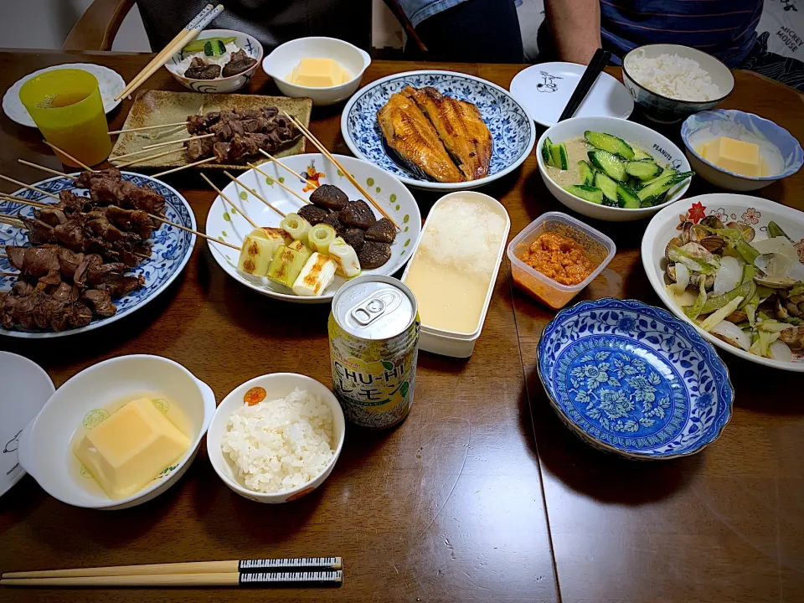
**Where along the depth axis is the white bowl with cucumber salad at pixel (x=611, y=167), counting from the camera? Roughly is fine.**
26 inches

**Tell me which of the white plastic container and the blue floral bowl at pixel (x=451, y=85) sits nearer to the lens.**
The white plastic container

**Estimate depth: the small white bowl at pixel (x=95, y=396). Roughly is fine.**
18 inches

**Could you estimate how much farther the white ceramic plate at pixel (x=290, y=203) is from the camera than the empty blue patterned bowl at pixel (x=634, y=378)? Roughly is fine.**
5 inches

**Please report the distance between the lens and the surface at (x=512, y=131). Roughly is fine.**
29 inches

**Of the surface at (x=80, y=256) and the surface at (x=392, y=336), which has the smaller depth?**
The surface at (x=392, y=336)

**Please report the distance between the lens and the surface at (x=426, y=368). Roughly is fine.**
21 inches

